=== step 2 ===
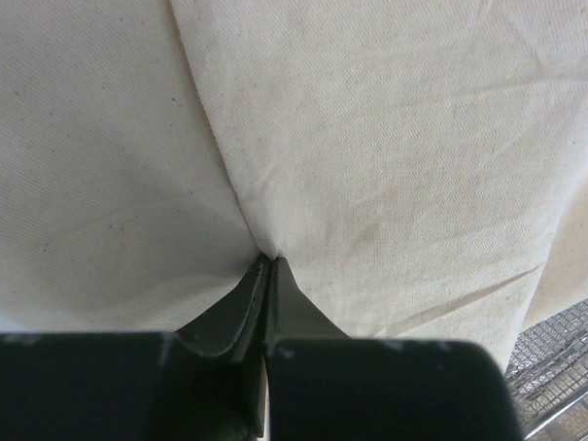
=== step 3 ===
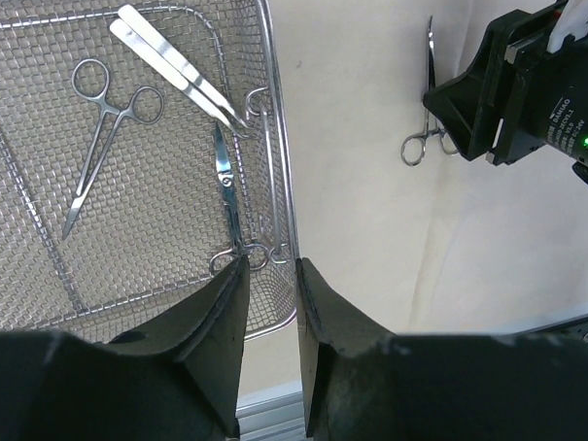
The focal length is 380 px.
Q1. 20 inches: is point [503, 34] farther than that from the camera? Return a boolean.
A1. False

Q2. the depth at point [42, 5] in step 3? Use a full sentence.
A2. Seen from the camera, point [42, 5] in step 3 lies at a depth of 8.6 inches.

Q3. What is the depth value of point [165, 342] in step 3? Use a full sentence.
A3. Point [165, 342] in step 3 lies at roughly 2.7 inches from the camera.

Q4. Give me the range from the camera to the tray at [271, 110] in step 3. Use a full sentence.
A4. The range from the camera to the tray at [271, 110] in step 3 is 9.0 inches.

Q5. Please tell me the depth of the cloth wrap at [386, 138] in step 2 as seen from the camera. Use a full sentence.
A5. The cloth wrap at [386, 138] in step 2 lies at roughly 5.3 inches from the camera.

